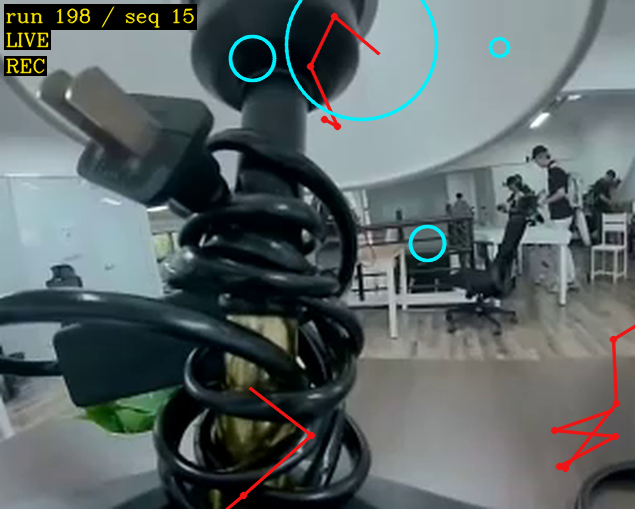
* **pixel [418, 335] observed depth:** 2.67 metres.
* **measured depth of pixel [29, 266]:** 3.11 metres.
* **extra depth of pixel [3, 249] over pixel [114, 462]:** 2.56 metres.
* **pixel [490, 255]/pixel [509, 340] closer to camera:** Pixel [509, 340].
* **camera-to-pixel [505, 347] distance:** 2.23 metres.
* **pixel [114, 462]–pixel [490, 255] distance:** 3.37 metres.
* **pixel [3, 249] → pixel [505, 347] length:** 5.20 metres.
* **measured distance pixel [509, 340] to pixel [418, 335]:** 0.71 metres.
